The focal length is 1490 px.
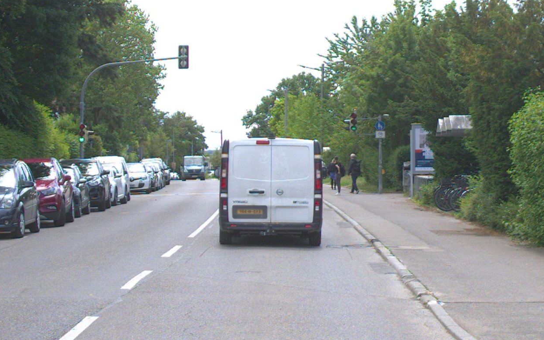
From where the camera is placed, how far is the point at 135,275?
64.7ft

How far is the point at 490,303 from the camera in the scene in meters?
16.0

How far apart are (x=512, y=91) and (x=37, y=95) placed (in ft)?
83.0

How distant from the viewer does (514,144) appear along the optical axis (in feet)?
104

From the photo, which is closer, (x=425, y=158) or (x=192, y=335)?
(x=192, y=335)

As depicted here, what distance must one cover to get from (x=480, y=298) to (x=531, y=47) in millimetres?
16027

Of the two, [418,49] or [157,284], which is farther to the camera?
[418,49]

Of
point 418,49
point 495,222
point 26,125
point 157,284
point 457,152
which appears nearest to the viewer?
point 157,284

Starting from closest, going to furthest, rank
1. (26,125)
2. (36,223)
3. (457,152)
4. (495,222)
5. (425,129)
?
1. (36,223)
2. (495,222)
3. (457,152)
4. (26,125)
5. (425,129)

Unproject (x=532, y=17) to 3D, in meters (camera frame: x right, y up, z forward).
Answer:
(5.42, 3.16, 31.00)

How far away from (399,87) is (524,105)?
123 ft

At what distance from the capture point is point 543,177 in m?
26.2

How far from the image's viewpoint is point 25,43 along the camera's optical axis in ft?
177

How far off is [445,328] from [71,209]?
22.3m

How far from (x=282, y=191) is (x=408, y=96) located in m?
43.5

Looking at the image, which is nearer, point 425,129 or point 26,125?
point 26,125

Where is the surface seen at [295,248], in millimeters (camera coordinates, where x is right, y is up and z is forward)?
(426, -1383, 26430)

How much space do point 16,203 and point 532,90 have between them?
10.7 m

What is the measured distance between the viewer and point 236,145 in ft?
83.9

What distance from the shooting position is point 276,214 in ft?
83.6

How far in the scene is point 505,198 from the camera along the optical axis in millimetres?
32289

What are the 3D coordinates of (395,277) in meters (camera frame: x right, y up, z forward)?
(1.67, -1.45, 20.21)

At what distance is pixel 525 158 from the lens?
27.1m
